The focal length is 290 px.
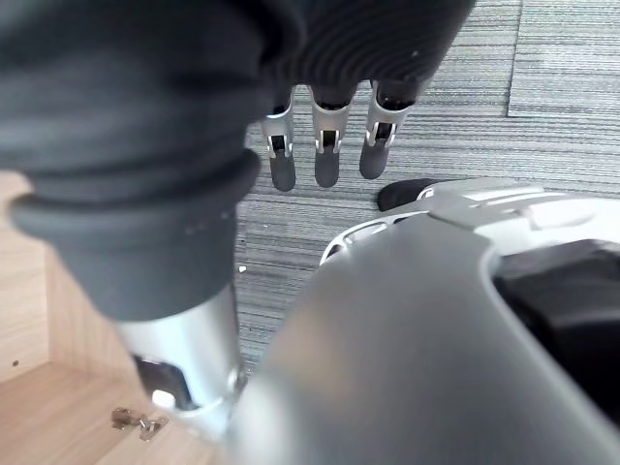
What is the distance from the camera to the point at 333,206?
59.6 centimetres

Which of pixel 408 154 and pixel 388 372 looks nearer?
pixel 388 372

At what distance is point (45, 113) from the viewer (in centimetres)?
3.9

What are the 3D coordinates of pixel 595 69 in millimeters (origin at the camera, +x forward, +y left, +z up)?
(462, -476, 282)

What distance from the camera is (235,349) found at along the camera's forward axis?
0.233 ft

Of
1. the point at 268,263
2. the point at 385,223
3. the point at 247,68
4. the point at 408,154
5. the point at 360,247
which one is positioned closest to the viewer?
the point at 247,68

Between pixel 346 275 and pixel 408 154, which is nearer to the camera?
pixel 346 275

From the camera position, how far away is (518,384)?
7.3cm

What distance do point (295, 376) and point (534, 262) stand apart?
117mm

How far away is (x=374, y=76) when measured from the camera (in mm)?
82

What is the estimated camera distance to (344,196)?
1.927ft

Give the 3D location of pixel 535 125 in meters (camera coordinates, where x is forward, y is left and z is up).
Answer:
(0.494, -0.394, 0.199)

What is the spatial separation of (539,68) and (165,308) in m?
0.671

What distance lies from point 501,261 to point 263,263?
55.8 centimetres

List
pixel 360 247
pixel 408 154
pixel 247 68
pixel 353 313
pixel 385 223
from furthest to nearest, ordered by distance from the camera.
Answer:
1. pixel 408 154
2. pixel 385 223
3. pixel 360 247
4. pixel 353 313
5. pixel 247 68

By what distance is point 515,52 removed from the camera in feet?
1.606

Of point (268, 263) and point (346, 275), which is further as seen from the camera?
point (268, 263)

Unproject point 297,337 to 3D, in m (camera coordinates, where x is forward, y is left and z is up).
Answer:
(0.097, 0.001, -0.031)

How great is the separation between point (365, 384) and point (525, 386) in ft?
0.116

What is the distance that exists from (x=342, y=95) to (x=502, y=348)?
0.394 ft

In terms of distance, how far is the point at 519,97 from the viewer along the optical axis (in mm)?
492

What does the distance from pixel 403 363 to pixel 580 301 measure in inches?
3.26

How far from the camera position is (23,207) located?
4.7 cm
